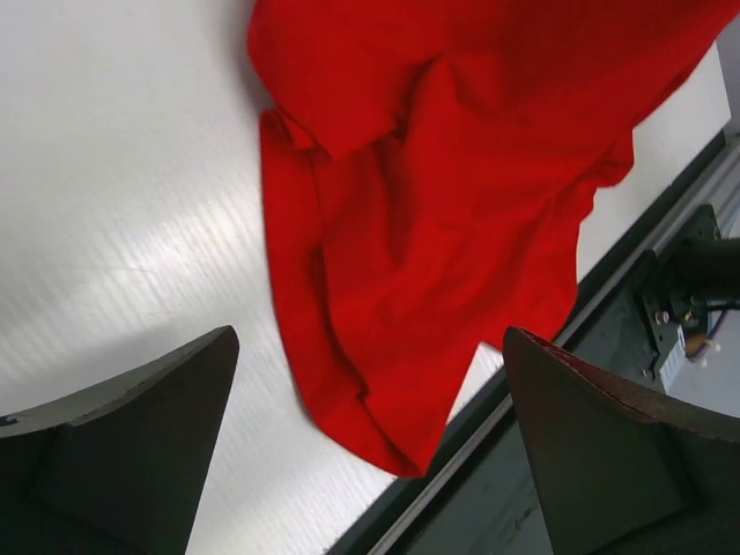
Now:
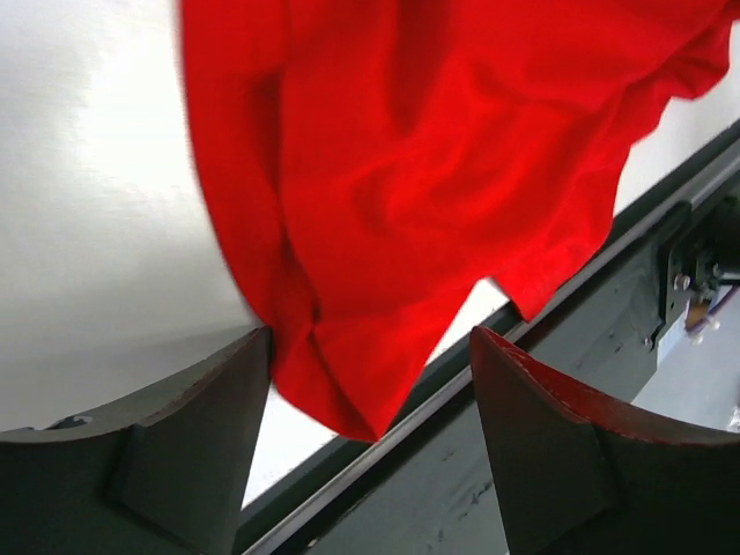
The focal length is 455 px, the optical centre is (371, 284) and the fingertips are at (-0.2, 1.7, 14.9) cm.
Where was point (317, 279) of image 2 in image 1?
[360, 366]
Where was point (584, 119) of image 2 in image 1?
[526, 224]
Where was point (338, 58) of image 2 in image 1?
[352, 230]
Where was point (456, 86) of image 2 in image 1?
[427, 230]
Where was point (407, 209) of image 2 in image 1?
[412, 310]
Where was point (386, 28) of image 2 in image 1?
[378, 208]
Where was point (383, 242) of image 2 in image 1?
[400, 334]
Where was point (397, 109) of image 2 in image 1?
[392, 253]
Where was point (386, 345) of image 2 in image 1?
[416, 404]
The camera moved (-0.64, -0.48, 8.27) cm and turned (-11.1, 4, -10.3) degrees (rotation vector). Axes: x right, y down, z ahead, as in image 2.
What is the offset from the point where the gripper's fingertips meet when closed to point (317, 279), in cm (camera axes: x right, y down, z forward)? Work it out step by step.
In image 1: (360, 366)
Lens distortion: small
Corrected for the turn = (360, 366) rotated by (11.1, -4, 10.3) degrees = (322, 272)
Shift in y = 272 - 279 = -7 px, too small to triangulate
Depth: about 14.8 cm
Right of the camera = (x - centre x) * depth / focal length = (317 - 371) * 14.8 / 455 = -1.8 cm
Down from the camera = (y - centre y) * depth / focal length = (279 - 284) * 14.8 / 455 = -0.2 cm
Offset = (right, down, depth) - fingertips = (-1.8, -0.2, 14.8) - (-0.2, 1.7, 14.9) = (-1.6, -1.9, -0.1) cm
Between the fingers? maybe
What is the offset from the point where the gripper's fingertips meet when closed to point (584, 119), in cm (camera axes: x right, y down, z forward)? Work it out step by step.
In image 1: (526, 224)
Lens distortion: small
Corrected for the turn = (526, 224) rotated by (11.1, -4, 10.3) degrees = (513, 161)
Shift in x = 513 - 584 = -71 px
Pixels from centre = 513 - 371 = 142 px
Depth = (focal length * move right - pixels from centre * move ahead) / shift = (455 * (-0.64) - 142 * 8.27) / (-71) = (-291.2 - 1174.34) / (-71) = -1465.54 / (-71) = 20.6 cm
Right of the camera = (x - centre x) * depth / focal length = (584 - 371) * 20.6 / 455 = 9.6 cm
Down from the camera = (y - centre y) * depth / focal length = (119 - 284) * 20.6 / 455 = -7.5 cm
Offset = (right, down, depth) - fingertips = (9.6, -7.5, 20.6) - (-0.2, 1.7, 14.9) = (9.8, -9.2, 5.7) cm
Between the fingers? no
